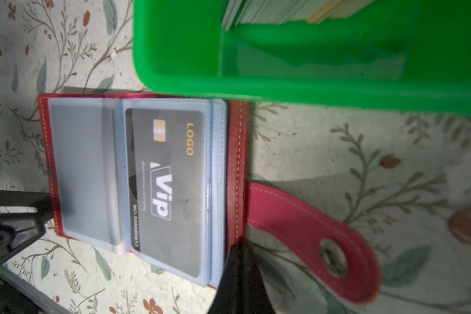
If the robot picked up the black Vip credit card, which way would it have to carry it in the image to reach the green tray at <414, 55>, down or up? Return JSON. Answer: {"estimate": "up"}
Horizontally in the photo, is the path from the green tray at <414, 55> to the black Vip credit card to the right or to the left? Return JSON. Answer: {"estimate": "left"}
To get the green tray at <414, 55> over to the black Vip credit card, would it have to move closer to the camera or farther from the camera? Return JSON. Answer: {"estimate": "farther"}
